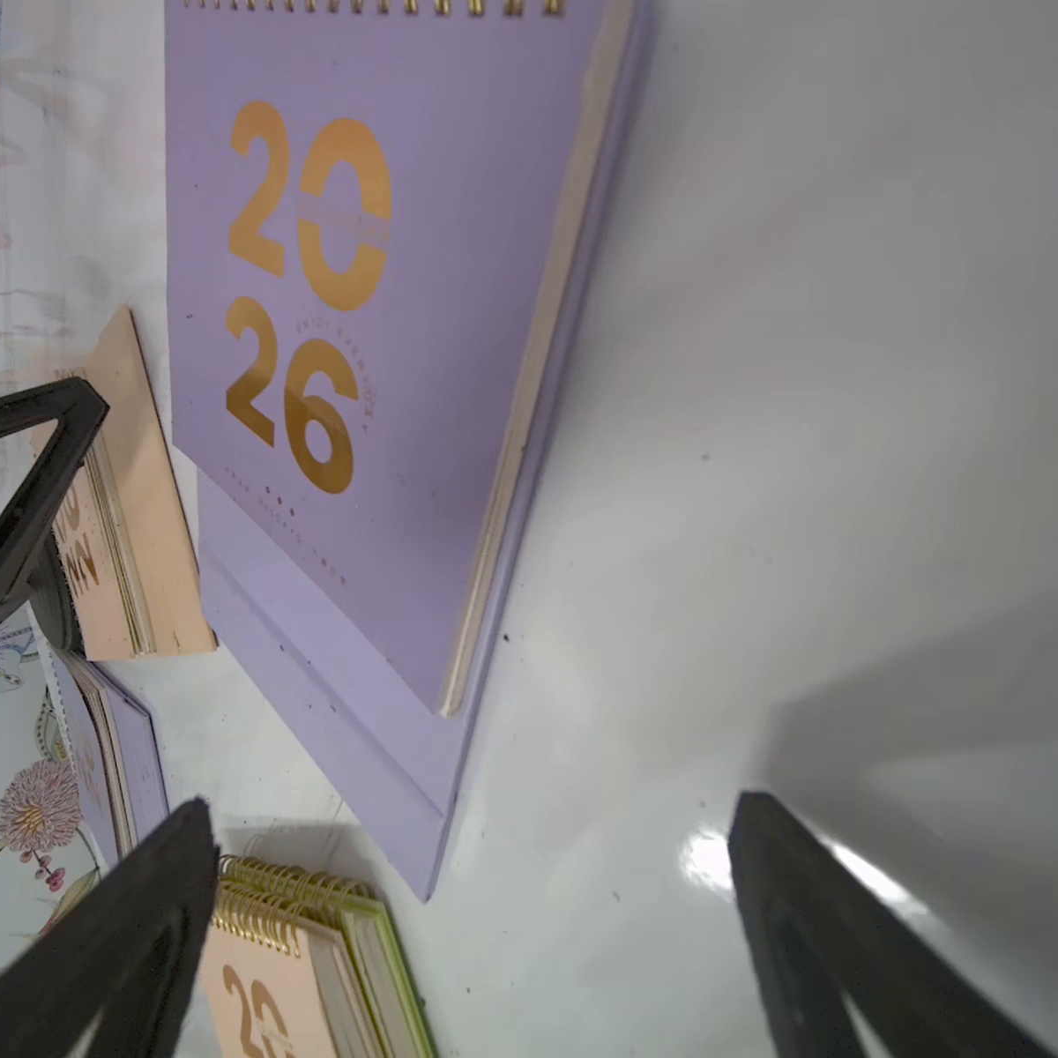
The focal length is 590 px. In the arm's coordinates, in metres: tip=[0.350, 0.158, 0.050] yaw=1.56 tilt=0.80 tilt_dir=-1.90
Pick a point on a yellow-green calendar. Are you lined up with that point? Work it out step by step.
Yellow-green calendar: at (398, 972)
Spot straight below the gripper: (606, 736)
Error right in the picture ~ -0.069 m
Error up in the picture ~ -0.112 m
Picture right, in the arm's axes = (cos(yaw), sin(yaw)) = (cos(1.56), sin(1.56)) = (0.011, 1.000)
Picture up, in the arm's axes = (-sin(yaw), cos(yaw)) = (-1.000, 0.011)
Move = error right * picture right + error up * picture up = -0.069 * (0.011, 1.000) + (-0.112) * (-1.000, 0.011) = (0.111, -0.070) m
Target = tip + move = (0.350, 0.158) + (0.111, -0.070) = (0.461, 0.088) m
Distance to move = sqrt(0.111**2 + (-0.070)**2) = 0.131 m
Lined up (within 0.02 m)? 0.131 >= 0.02, so no
